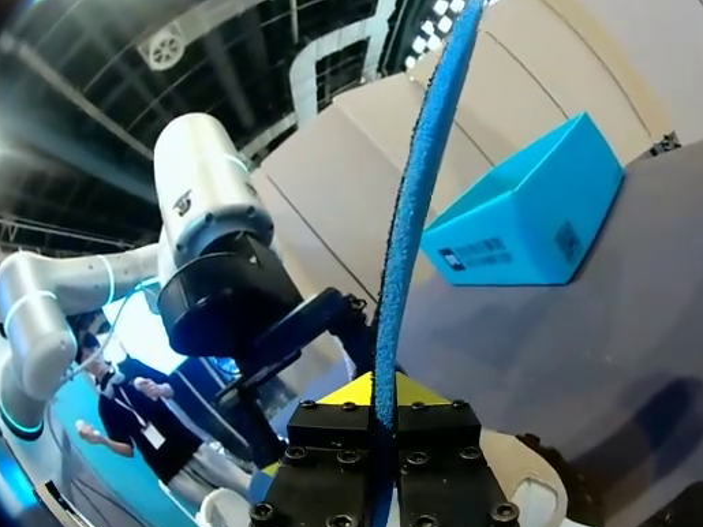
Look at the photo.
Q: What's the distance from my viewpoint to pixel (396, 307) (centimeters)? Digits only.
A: 7.8
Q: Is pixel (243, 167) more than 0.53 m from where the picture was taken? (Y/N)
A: N.
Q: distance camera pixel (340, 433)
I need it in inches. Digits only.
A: 2.8
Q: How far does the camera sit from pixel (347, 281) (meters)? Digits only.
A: 1.878
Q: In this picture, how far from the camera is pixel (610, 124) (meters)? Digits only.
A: 1.327
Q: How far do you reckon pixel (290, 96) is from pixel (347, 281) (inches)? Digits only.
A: 206.2
